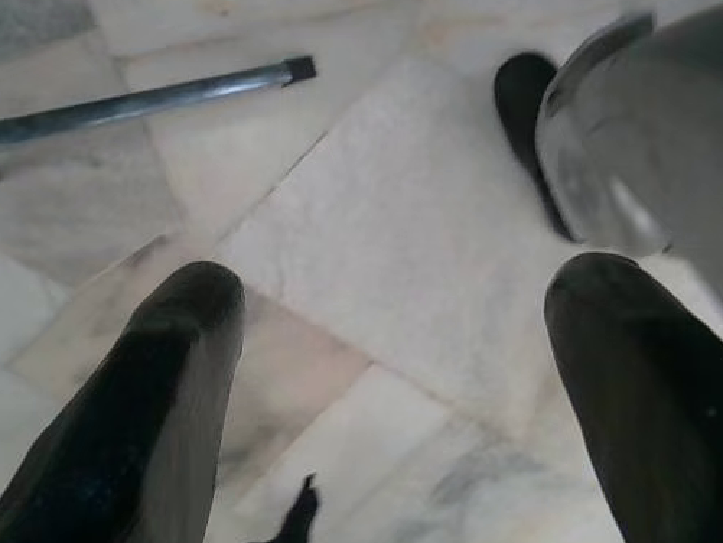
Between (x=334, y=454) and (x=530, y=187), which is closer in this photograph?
(x=530, y=187)

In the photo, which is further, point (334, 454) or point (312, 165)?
point (334, 454)

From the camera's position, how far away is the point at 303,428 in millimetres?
712

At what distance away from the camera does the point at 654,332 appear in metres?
0.074

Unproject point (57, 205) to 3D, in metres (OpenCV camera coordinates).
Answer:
(-0.357, -0.077, 0.672)

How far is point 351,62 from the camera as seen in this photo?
575mm

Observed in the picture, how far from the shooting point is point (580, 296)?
0.298ft

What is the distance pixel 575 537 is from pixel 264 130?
0.591 meters

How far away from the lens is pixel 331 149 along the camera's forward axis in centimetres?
60.4

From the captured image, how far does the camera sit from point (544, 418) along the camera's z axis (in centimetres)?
65.4

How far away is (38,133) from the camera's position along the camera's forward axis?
0.425 meters

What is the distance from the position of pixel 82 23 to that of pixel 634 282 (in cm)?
66.6

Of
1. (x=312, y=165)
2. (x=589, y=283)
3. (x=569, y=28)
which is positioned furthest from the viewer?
(x=312, y=165)

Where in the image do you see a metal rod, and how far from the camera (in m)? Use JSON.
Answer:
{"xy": [107, 119], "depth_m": 0.456}

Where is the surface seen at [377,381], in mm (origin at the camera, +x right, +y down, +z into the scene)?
(19, 128, 676)

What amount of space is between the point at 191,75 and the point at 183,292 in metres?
0.573

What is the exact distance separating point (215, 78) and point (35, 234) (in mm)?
341

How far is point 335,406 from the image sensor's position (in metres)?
0.695
